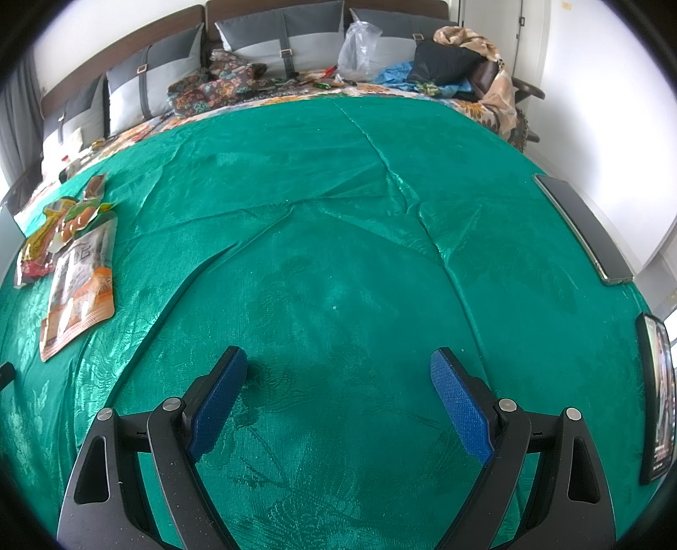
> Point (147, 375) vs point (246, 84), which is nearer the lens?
point (147, 375)
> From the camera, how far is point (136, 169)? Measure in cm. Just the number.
27.8
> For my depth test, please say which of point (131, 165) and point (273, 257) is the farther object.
point (131, 165)
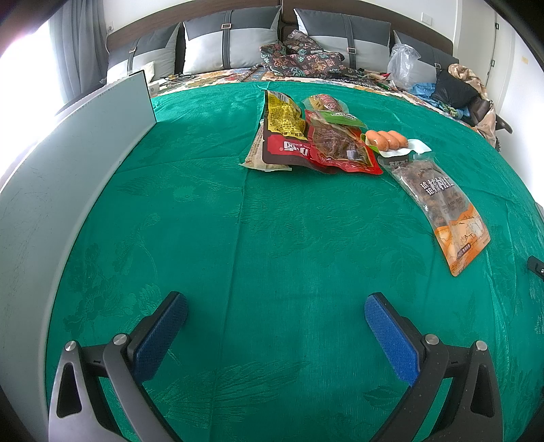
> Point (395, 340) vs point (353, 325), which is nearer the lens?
point (395, 340)
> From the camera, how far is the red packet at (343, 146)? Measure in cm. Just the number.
19.3
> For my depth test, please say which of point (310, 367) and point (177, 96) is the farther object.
point (177, 96)
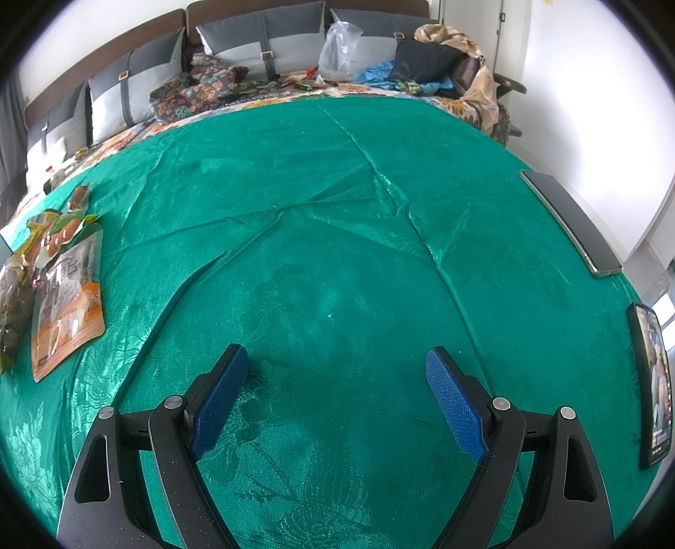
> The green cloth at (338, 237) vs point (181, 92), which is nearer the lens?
green cloth at (338, 237)
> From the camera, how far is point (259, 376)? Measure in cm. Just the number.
11.4
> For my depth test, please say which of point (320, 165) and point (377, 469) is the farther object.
point (320, 165)
